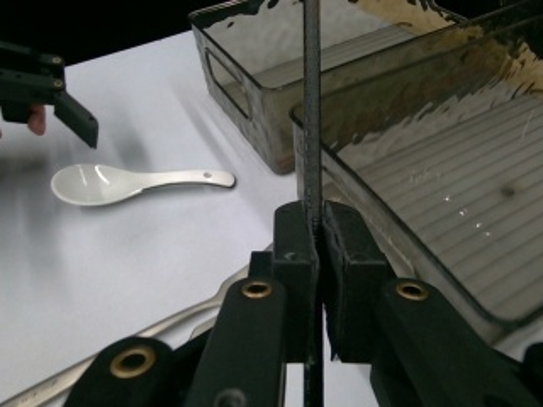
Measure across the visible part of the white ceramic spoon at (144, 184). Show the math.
Real size ~ 13.6 cm
Endpoints: (51, 184), (235, 184)
Size in the image = 235 - 51 = 184 px
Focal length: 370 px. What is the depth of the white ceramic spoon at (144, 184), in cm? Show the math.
Distance = focal length * real size / size in the image = 370 * 13.6 / 184 = 27.3 cm
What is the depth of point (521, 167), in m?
0.271
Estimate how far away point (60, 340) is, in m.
0.215
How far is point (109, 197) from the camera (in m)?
0.276
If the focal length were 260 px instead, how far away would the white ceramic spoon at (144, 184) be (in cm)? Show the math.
Distance = focal length * real size / size in the image = 260 * 13.6 / 184 = 19.2 cm
